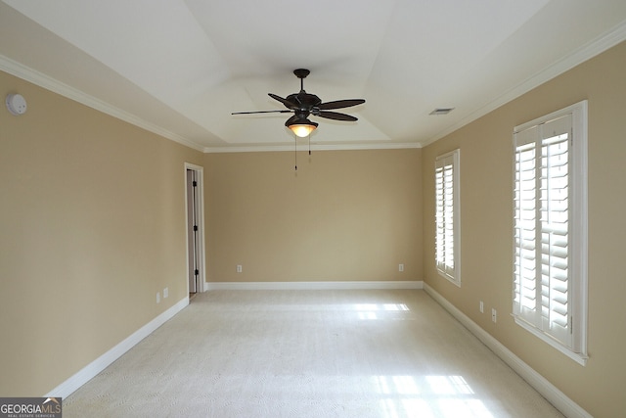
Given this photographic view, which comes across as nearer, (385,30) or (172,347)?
(385,30)

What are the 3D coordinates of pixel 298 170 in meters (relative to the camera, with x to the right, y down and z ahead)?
(-0.26, -0.70, 6.28)

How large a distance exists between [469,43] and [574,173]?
1.14 m

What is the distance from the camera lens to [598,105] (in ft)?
7.16

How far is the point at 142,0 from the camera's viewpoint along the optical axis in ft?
7.45

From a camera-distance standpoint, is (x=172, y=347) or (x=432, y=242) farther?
(x=432, y=242)

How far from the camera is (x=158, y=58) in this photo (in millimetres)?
2840

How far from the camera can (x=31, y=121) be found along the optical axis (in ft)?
8.42

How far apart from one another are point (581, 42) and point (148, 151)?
435cm

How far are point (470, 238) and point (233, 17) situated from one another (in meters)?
3.41

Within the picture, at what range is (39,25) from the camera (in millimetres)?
1902

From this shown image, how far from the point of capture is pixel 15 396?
7.78 ft

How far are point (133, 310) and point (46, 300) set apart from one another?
1.36m

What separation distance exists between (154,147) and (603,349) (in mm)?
4823

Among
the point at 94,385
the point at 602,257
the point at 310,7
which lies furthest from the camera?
the point at 94,385

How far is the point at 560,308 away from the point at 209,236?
5.36m

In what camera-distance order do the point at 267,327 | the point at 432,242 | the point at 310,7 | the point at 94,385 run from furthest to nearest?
the point at 432,242 > the point at 267,327 > the point at 94,385 > the point at 310,7

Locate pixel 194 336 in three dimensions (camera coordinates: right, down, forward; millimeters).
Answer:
(-1446, 1547, 4191)

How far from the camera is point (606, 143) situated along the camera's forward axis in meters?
2.11

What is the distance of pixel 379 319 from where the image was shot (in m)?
4.69

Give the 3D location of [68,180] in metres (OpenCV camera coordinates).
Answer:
(-2.09, -0.24, 2.95)

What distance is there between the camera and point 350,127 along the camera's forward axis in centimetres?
570

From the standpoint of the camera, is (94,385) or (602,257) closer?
(602,257)
